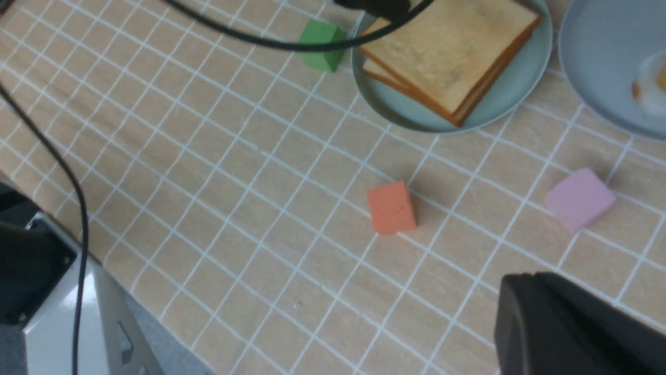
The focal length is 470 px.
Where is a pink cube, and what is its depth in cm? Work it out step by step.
Position in the image: (579, 199)
Edges: (563, 181), (595, 218)
Size in the image = √((595 − 563)² + (218 − 181)²) = 49 px
True size ≈ 3.6 cm
Depth = focal length × true size ÷ size in the image = 470 × 3.6 ÷ 49 = 34.5 cm
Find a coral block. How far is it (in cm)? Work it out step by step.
Position in the image: (392, 211)
Edges: (385, 184), (396, 232)
Size in the image = √((396 − 385)² + (232 − 184)²) = 49 px
True size ≈ 4.3 cm
Depth = focal length × true size ÷ size in the image = 470 × 4.3 ÷ 49 = 41.2 cm
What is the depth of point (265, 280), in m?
0.45
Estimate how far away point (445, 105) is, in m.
0.42
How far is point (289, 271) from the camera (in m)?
0.45
